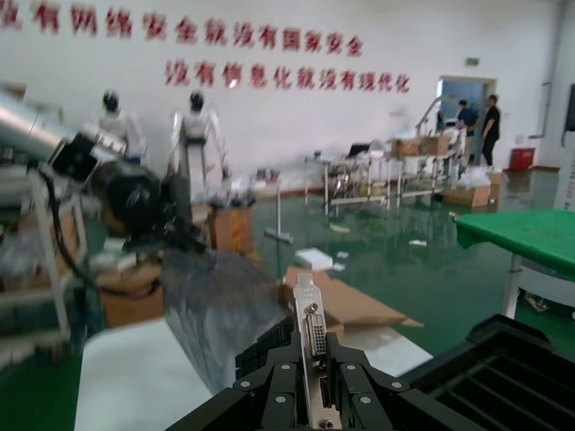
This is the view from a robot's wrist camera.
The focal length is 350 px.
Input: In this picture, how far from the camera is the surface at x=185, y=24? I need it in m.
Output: Roughly 4.308 m.
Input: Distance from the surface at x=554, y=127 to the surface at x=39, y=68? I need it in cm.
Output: Roughly 800.9 cm.
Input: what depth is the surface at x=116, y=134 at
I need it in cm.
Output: Roughly 404.7 cm.
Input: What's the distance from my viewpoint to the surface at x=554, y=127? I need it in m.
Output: Roughly 6.343 m.
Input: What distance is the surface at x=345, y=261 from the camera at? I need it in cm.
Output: Roughly 296.5 cm.
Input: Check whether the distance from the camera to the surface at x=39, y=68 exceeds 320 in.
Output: No.
